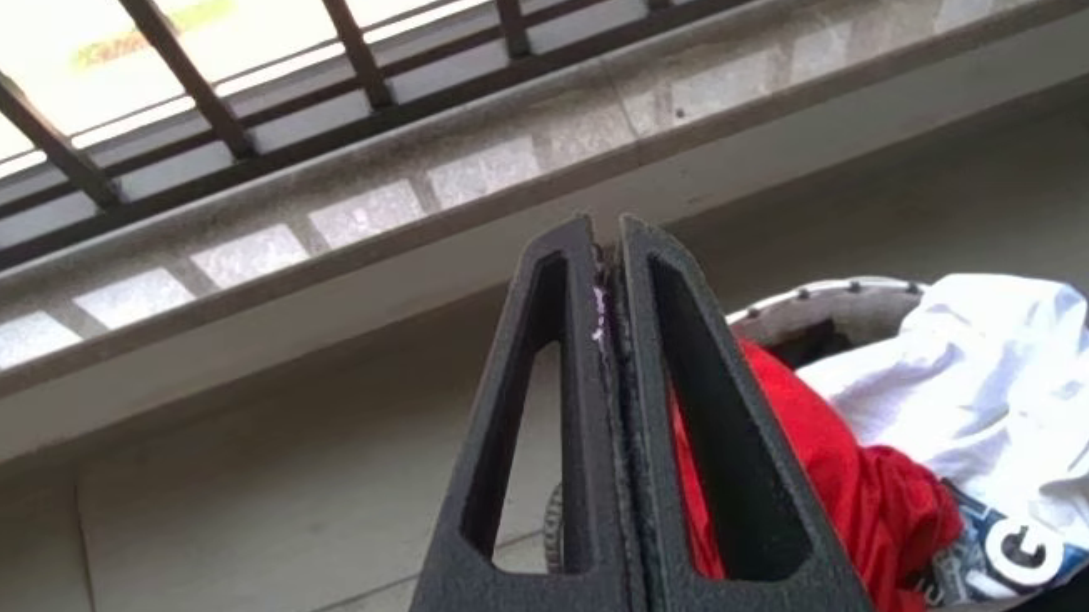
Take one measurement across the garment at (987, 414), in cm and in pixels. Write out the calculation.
Real size: about 22.1 cm
Edge pixels: (924, 291), (1070, 578)
Size in pixels = sqrt((1070 - 924)^2 + (578 - 291)^2) = 322 px
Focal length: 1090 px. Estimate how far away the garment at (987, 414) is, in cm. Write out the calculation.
Depth = focal length * real size / size in pixels = 1090 * 22.1 / 322 = 74.8 cm
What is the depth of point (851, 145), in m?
1.155
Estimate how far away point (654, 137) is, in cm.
100.0
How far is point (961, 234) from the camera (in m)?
1.214
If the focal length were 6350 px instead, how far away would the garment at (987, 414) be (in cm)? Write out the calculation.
Depth = focal length * real size / size in pixels = 6350 * 22.1 / 322 = 435.8 cm
